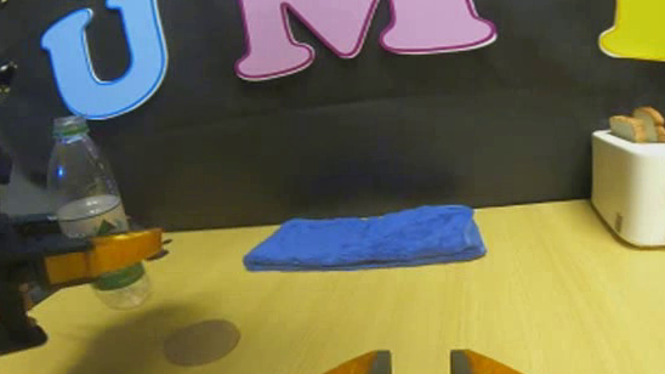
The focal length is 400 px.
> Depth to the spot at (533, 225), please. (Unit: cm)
53.3 centimeters
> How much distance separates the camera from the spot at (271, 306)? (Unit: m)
0.470 meters
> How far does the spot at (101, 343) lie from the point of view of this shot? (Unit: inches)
16.9 inches
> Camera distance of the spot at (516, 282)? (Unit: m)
0.400 meters
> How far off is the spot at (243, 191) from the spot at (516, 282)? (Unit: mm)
509 millimeters
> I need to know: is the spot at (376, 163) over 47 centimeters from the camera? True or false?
true
